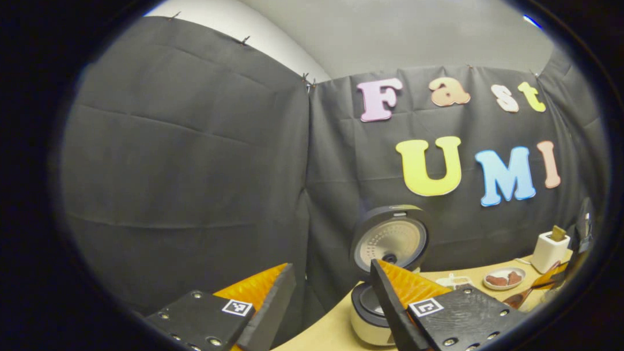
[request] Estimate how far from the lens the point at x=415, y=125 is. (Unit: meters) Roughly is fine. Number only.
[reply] 0.88
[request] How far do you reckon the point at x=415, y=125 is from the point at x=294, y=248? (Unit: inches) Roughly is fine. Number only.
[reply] 41
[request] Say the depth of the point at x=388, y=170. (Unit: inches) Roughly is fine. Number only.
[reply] 36
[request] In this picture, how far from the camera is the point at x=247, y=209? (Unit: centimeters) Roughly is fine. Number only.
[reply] 80
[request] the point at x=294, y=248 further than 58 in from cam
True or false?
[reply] false
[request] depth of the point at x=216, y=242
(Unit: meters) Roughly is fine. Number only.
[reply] 0.64
